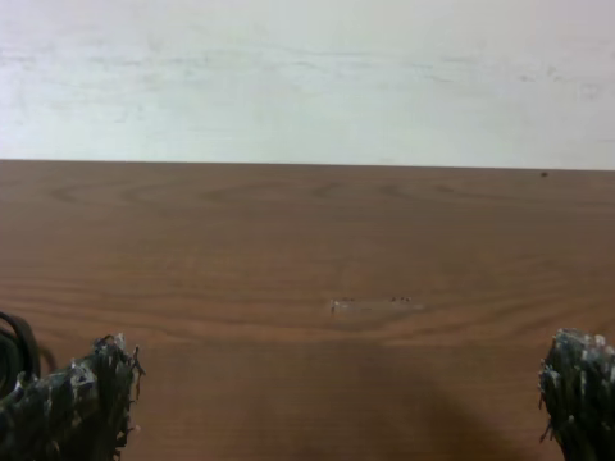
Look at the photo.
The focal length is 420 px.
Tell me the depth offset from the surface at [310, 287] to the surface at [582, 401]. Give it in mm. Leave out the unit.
-292

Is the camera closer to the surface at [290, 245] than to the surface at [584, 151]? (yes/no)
yes

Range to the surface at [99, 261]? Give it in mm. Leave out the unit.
404

